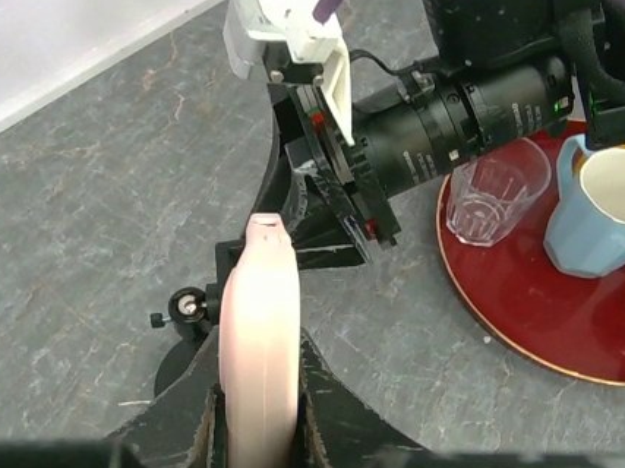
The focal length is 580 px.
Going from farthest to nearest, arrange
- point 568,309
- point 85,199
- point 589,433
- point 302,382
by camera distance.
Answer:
point 85,199 → point 568,309 → point 589,433 → point 302,382

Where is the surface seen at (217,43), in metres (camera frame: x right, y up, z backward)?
(-0.124, 0.247, -0.751)

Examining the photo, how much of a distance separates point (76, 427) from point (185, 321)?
21.6 centimetres

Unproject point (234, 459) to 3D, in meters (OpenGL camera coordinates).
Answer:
(-0.013, -0.037, -0.091)

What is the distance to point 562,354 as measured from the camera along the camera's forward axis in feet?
1.740

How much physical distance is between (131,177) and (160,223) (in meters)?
0.072

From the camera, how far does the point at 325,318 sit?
549mm

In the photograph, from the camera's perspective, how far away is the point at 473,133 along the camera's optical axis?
0.306m

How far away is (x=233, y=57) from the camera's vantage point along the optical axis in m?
0.263

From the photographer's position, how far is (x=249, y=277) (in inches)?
3.85

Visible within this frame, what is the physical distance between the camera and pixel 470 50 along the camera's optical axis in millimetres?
275

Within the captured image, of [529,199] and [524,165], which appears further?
[524,165]

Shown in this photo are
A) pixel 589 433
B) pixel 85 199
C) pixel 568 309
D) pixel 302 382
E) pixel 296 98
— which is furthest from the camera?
pixel 85 199

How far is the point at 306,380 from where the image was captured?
0.103 m

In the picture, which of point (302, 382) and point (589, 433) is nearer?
point (302, 382)

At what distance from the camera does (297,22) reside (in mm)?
249

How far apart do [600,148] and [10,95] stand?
0.647 meters

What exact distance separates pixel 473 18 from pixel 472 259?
0.356m

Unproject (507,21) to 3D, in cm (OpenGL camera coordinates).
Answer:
(8.5, 9.3, -26.2)

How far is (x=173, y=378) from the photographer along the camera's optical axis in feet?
1.637

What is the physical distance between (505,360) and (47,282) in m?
0.450

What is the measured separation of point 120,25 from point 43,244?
32.2 cm
